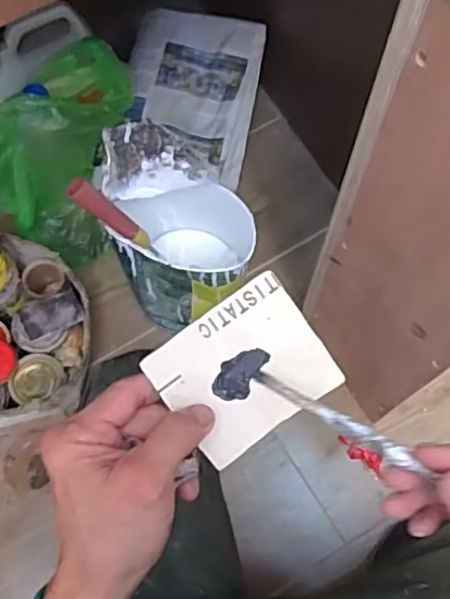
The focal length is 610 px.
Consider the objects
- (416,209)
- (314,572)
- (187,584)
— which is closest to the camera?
(416,209)

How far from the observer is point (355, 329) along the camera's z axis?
2.265 ft

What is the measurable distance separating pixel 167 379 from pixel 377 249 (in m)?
0.288

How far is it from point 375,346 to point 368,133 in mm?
255

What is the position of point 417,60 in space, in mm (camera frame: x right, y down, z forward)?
(117, -141, 387)

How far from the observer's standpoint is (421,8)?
0.364m

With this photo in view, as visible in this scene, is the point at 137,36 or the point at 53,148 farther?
the point at 137,36

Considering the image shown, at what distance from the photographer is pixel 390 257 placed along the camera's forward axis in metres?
0.542

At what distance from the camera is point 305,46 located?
0.846 metres

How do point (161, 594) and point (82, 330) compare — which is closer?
point (161, 594)

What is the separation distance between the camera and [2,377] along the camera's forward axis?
30.44 inches

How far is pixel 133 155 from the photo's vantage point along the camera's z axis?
68.9cm

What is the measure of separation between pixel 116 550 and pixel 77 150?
2.026ft

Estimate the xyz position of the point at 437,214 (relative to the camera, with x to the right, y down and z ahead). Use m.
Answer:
(0.155, -0.059, 0.451)

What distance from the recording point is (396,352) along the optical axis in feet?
2.050

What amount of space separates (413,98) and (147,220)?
51.2 cm

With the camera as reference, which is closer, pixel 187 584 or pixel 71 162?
pixel 187 584

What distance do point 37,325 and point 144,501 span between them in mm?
549

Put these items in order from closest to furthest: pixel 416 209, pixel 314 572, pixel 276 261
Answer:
pixel 416 209 < pixel 314 572 < pixel 276 261

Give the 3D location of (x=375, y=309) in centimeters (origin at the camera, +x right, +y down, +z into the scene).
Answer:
(15.1, 1.3, 61.3)

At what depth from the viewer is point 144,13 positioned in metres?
0.900

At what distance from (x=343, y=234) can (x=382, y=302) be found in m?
0.076

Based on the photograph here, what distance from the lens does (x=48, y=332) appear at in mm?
792
